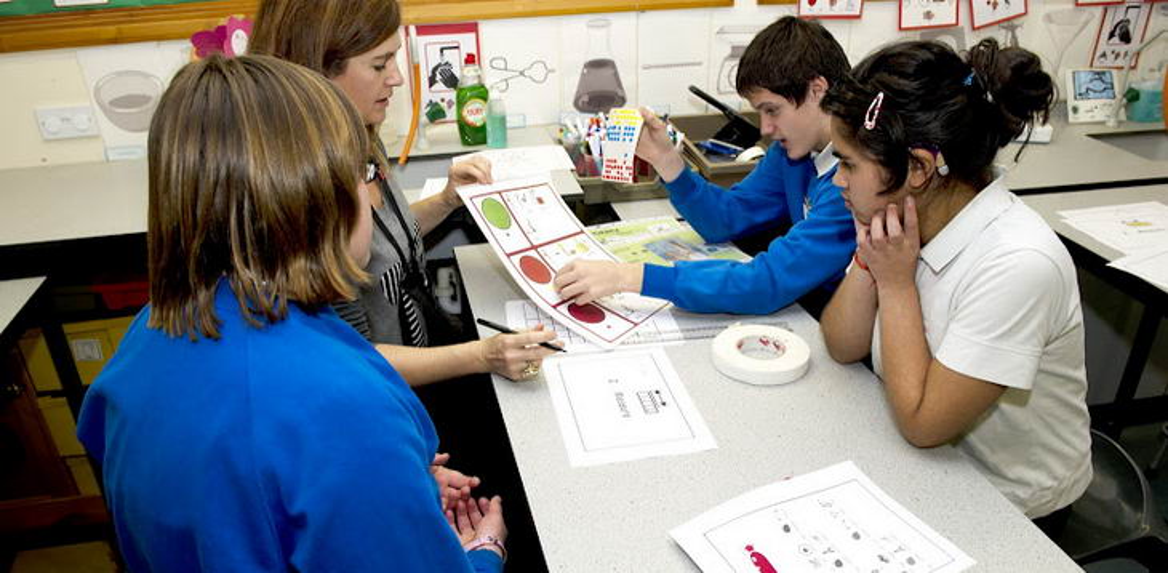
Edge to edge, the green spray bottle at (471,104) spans 0.06 m.
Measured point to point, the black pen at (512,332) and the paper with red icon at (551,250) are 0.23 m apart.
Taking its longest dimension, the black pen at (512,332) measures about 0.13 m.
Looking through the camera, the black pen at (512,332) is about 1.36 m away.
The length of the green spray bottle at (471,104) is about 0.19 m.
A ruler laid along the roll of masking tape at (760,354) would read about 0.13 m.
